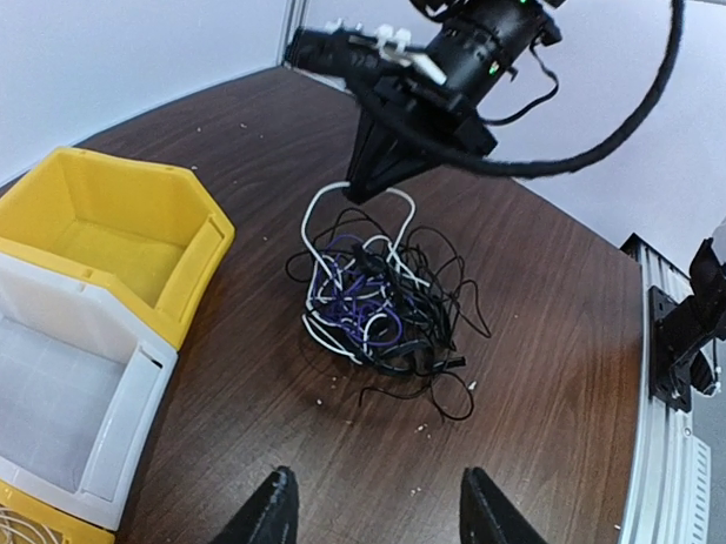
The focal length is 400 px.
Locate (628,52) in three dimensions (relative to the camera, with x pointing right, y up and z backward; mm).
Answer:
(367, 310, -408)

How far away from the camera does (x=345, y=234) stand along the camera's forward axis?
38.5 centimetres

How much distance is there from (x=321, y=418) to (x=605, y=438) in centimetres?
25.6

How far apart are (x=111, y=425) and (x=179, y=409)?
6.1cm

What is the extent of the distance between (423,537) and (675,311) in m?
0.396

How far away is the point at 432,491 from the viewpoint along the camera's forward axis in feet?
0.781

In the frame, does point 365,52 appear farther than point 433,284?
No

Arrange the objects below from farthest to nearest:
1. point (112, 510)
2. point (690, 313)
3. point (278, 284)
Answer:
point (690, 313) > point (278, 284) > point (112, 510)

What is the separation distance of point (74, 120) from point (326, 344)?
441mm

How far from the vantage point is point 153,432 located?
0.220 meters

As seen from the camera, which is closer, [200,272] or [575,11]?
[200,272]

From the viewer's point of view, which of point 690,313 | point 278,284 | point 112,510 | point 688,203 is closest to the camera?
point 112,510

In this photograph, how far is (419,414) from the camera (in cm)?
27.7

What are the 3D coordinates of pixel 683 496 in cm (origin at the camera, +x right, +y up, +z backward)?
(31.4, -22.0, -25.7)

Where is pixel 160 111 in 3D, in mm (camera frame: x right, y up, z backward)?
(-281, 224, -472)

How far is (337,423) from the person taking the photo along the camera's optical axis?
0.848 ft

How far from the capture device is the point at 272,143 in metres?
0.466

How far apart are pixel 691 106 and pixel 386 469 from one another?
60.2cm

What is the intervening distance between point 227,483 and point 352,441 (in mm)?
88

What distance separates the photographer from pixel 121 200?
29.1 cm

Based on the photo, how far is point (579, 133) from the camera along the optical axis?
51.6 cm

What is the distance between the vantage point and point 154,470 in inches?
8.05

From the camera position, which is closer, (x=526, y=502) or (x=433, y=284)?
(x=526, y=502)
